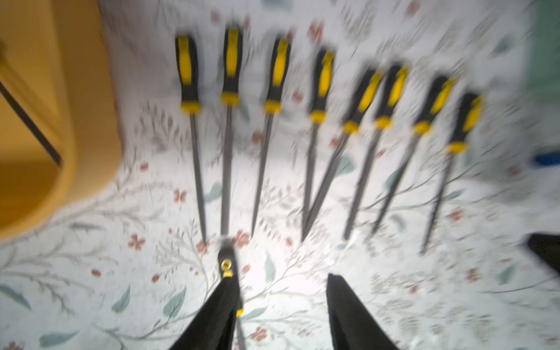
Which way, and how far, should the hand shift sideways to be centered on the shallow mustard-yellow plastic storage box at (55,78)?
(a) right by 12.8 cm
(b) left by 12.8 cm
b
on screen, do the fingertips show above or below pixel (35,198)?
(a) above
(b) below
b
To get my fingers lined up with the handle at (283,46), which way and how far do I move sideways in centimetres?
Right by 0.3 cm
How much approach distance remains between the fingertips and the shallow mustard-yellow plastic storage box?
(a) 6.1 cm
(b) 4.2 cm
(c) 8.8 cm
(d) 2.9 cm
a
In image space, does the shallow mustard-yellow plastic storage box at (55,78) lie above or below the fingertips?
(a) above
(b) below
a
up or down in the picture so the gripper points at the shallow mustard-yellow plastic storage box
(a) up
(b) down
a
